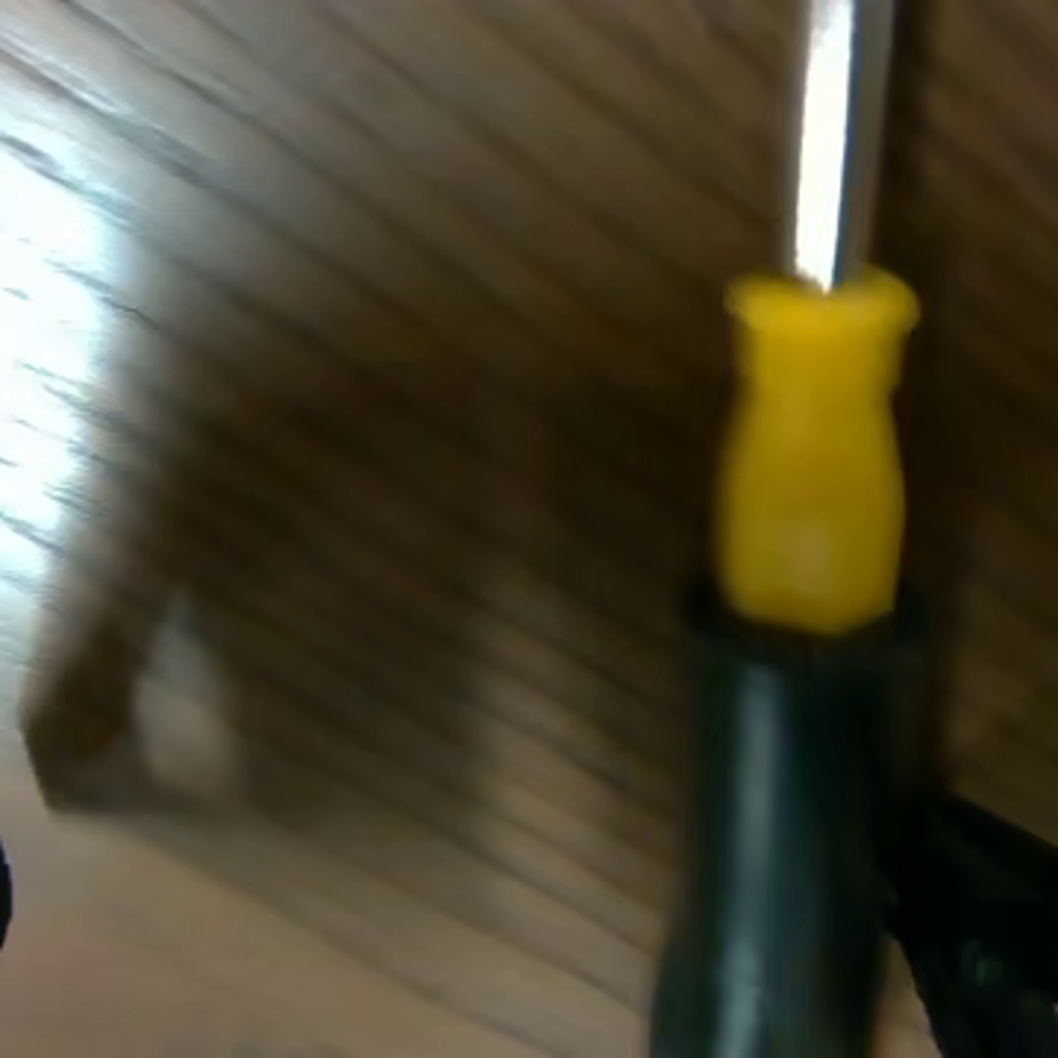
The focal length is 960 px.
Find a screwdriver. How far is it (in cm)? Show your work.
Pixel: (803, 618)
Endpoints: (715, 523), (899, 541)
Span in the image = sqrt((899 - 715)^2 + (541 - 523)^2) = 185 px
Physical span ≈ 1.3 cm
Depth = focal length * physical span / span in the image = 960 * 1.3 / 185 = 6.7 cm
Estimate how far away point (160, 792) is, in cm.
10.3
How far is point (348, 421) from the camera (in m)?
0.080
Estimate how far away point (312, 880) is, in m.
0.108
